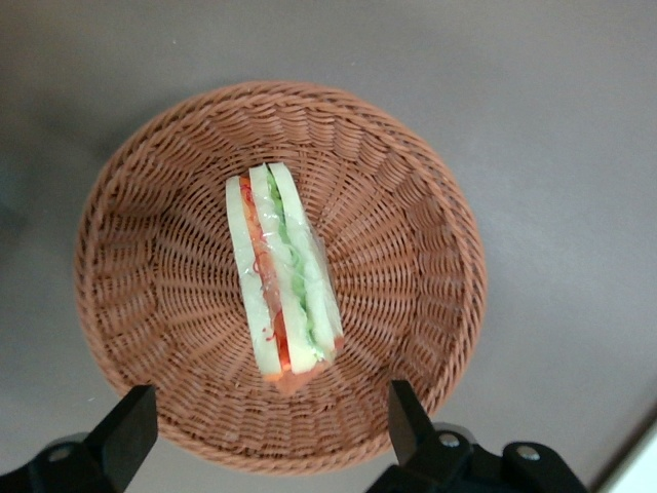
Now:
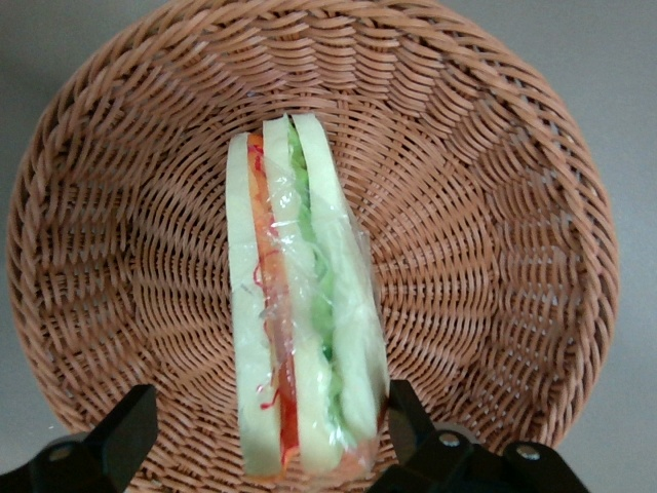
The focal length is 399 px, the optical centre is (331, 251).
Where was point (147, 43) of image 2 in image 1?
[172, 125]
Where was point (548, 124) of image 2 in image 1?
[431, 169]
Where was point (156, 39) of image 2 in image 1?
[178, 122]
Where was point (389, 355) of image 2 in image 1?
[344, 329]
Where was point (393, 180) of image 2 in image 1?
[339, 205]
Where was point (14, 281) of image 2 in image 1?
[79, 284]
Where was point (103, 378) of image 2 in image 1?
[137, 353]
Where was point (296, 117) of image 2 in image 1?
[271, 165]
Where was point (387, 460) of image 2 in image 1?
[347, 407]
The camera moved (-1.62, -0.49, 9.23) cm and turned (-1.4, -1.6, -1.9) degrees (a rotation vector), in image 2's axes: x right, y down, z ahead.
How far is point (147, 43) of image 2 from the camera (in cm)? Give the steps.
Match in image 1: (172, 125)
Lens distortion: small
Without the rotation = (172, 125) rotated by (1.4, 1.6, 1.9) degrees = (188, 111)
Parallax in y = 111 - 43 = 68 px
Pixels from centre = 111 - 251 = -140 px
Depth = (focal length * move down - pixels from centre * move ahead) / parallax = (399 * (-0.49) - (-140) * 9.23) / 68 = (-195.51 - (-1292.2)) / 68 = 1096.69 / 68 = 16.1 cm
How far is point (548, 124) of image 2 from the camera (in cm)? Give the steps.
Match in image 1: (431, 169)
Lens distortion: small
Without the rotation = (431, 169) rotated by (1.4, 1.6, 1.9) degrees = (446, 162)
Parallax in x = 446 - 548 = -102 px
Pixels from centre = 446 - 331 = 115 px
Depth = (focal length * move right - pixels from centre * move ahead) / parallax = (399 * (-1.62) - 115 * 9.23) / (-102) = (-646.38 - 1061.45) / (-102) = -1707.83 / (-102) = 16.7 cm
